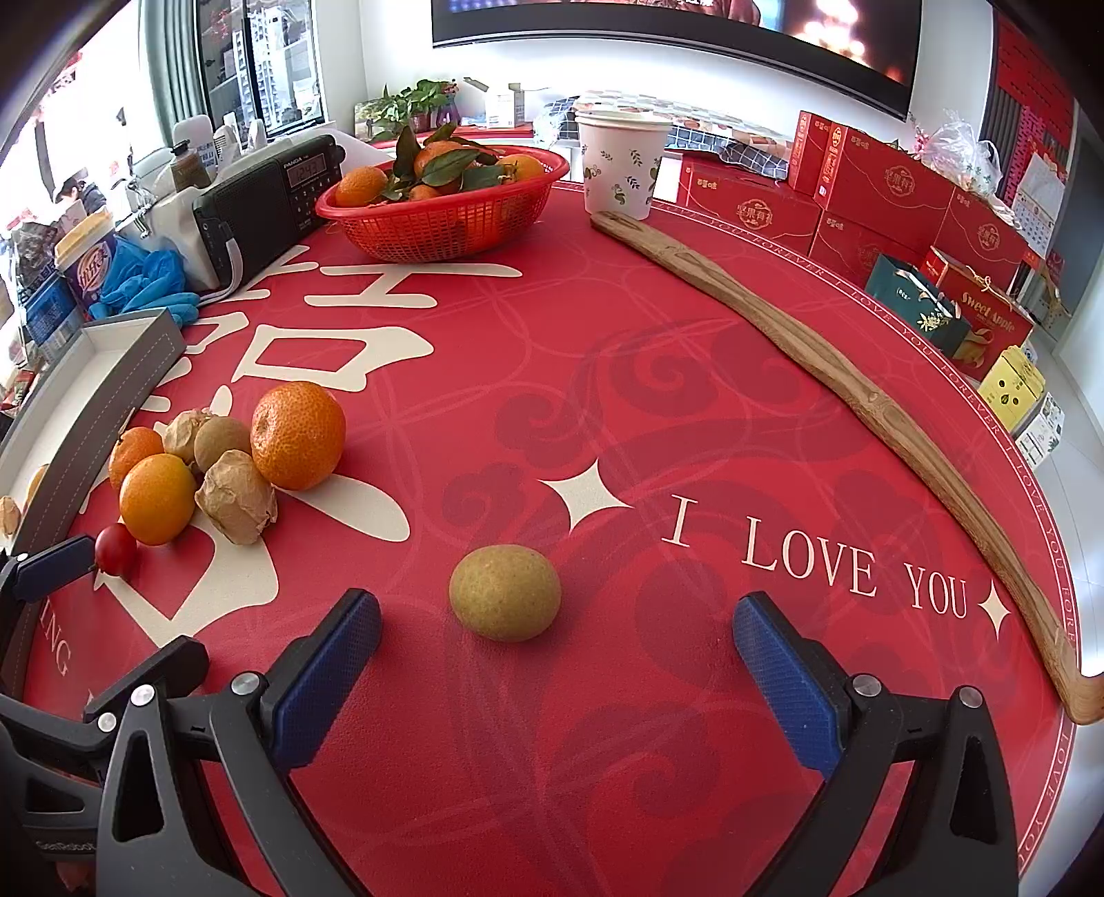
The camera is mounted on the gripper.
### Were the black radio exchanged with an item placed at the very middle of the picture, in which direction, right or left, would the item be carried?
left

### If the camera photo were rotated 360 degrees, which side of the paper cup would the black radio appear on: right or left?
left

### Does nudging the paper cup toward the right edge of the picture mean closing in on the orange near (x=297, y=437) sideways?
no

### If the paper cup were put where the brown-green round fruit near (x=504, y=590) is and the brown-green round fruit near (x=504, y=590) where the paper cup is, would the brown-green round fruit near (x=504, y=590) be moving away from the camera?
yes

### If each half of the frame held a separate inventory, which half's inventory, left or right, would be missing the orange near (x=297, y=437)?
right

